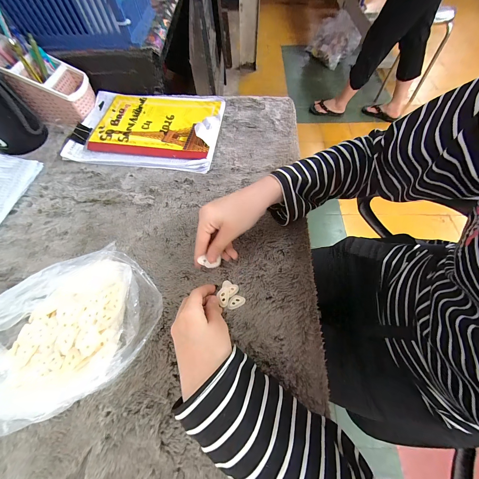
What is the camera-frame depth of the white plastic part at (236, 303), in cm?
31.3
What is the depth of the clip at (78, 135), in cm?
47.3
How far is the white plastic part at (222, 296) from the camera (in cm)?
31.5
